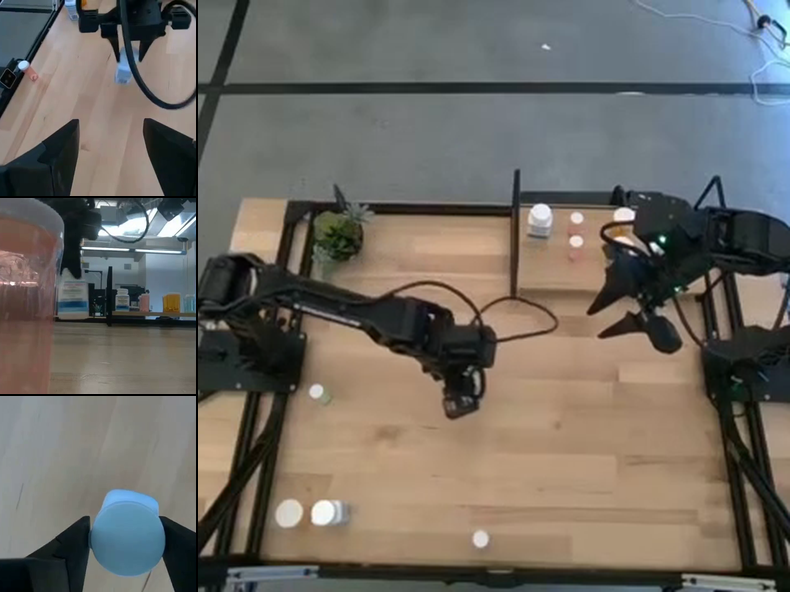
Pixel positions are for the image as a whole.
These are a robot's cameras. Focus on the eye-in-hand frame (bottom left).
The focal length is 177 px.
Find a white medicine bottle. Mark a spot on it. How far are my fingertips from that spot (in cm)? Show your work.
Where the fingertips would meet: at (124, 526), depth ≈ 11.0 cm
White medicine bottle: at (127, 538), depth ≈ 9.3 cm
Forward = object depth − fingertip depth = 9.3 − 11.0 = -1.7 cm
Right of the fingertips ≈ 0.0 cm
Down from the fingertips ≈ 0.4 cm
Distance = √(forward² + right² + down²) = √((-1.7)² + 0.0² + 0.4²) = 1.7 cm
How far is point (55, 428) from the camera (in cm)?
18.6
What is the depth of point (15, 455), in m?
0.18
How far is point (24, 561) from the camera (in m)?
0.04
